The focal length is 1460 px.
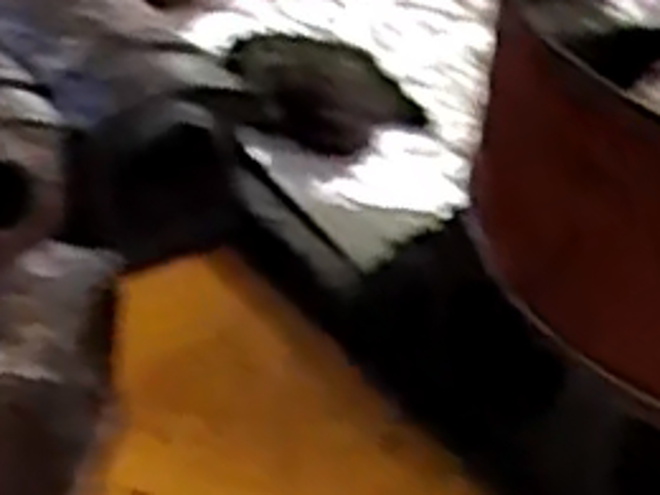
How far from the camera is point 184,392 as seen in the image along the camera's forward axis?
1.228 metres

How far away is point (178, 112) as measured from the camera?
1.350 m

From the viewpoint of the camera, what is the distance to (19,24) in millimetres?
1468

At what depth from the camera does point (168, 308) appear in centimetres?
131.3

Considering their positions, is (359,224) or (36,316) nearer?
(36,316)

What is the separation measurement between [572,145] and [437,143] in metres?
0.601

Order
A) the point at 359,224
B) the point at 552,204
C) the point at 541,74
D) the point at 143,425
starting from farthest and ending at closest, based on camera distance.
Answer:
the point at 359,224
the point at 143,425
the point at 552,204
the point at 541,74

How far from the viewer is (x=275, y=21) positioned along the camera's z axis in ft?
6.199

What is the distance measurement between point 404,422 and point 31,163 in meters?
0.403

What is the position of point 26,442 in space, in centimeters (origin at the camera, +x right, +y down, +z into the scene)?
(-20.7, 13.4, 105.0)

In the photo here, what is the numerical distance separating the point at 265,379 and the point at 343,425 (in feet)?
0.291

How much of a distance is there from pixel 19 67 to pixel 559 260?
63.1cm

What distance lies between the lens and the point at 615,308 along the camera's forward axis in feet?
3.345

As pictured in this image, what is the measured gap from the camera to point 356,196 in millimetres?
1528

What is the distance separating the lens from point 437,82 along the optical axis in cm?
172.4

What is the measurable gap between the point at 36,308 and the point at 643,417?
17.08 inches

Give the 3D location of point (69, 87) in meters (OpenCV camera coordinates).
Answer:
(-0.245, -0.153, 1.435)

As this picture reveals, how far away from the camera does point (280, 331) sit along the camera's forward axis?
4.289ft

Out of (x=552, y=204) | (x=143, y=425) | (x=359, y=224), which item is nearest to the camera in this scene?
(x=552, y=204)

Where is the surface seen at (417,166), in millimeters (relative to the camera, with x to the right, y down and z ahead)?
(92, -86, 1544)

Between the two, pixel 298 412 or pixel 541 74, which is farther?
pixel 298 412

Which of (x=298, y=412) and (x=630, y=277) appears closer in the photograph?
(x=630, y=277)

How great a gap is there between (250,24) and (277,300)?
0.686 m
